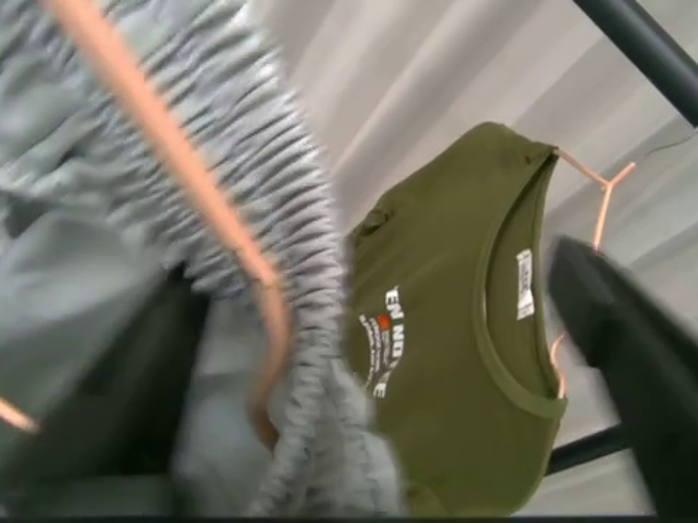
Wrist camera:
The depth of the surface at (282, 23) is 1254 millimeters.
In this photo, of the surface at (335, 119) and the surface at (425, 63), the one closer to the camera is the surface at (425, 63).
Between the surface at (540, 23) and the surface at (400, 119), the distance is 371 millimeters.
